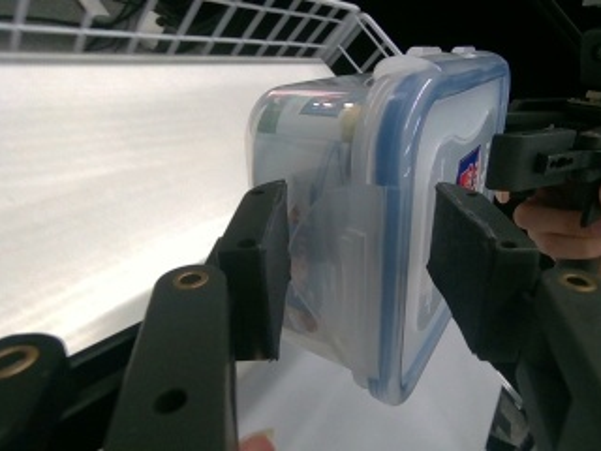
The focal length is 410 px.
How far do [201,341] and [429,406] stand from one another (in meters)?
0.498

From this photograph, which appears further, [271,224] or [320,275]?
[320,275]

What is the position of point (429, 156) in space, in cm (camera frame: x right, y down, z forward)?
(3.7, -2.0, 11.5)

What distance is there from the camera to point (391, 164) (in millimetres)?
98

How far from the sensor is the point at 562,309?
0.064m

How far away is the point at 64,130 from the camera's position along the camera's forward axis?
1.194ft

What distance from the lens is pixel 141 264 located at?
0.359 metres

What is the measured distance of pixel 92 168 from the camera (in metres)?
0.369

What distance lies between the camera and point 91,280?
32.7 centimetres

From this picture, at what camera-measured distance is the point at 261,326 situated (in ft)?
0.281

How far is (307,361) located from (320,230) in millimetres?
324

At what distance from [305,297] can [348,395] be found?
0.327 metres

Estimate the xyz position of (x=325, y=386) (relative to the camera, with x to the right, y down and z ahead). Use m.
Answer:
(0.027, 0.164, 0.414)

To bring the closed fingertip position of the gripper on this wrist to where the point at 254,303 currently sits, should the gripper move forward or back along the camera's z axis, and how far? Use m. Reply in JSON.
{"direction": "back", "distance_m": 0.023}

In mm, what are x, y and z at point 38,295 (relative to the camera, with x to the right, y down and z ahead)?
(-183, 50, 301)

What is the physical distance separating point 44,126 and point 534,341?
393mm

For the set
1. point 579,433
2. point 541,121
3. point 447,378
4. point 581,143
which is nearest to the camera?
point 579,433

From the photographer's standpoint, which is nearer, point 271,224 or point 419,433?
point 271,224

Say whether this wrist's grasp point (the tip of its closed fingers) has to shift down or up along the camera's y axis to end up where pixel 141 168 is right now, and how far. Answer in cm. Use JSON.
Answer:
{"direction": "up", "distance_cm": 4.9}

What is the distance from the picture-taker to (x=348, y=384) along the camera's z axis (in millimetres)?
431

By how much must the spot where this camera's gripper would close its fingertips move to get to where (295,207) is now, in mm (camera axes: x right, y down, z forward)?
(-15, -1, 26)

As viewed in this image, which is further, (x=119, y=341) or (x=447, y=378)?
(x=447, y=378)

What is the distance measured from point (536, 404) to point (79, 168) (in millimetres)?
380

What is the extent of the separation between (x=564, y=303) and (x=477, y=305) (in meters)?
0.019

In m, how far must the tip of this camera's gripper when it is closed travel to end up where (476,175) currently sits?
0.085

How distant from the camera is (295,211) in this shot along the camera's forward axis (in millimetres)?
133

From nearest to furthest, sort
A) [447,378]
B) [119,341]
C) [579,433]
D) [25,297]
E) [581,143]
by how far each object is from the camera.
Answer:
[579,433], [119,341], [581,143], [25,297], [447,378]
